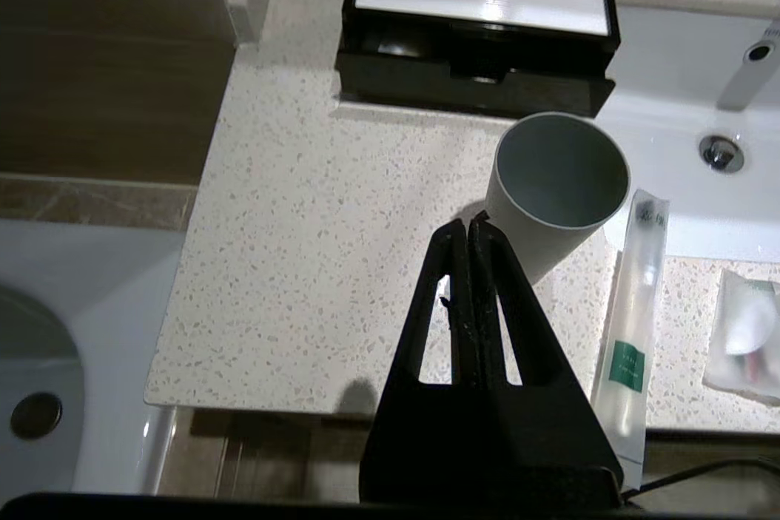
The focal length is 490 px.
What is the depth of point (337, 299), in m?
0.342
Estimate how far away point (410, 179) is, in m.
0.384
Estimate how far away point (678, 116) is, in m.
0.582
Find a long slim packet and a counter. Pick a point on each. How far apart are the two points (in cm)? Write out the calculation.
Long slim packet: at (630, 335), depth ≈ 33.3 cm
Counter: at (308, 268), depth ≈ 34.9 cm
Gap across the image ≈ 23.0 cm
Depth gap = 34.9 - 33.3 = 1.6 cm
Total distance = √(gap across the image² + depth gap²) = √(23.0² + 1.6²) = 23.1 cm
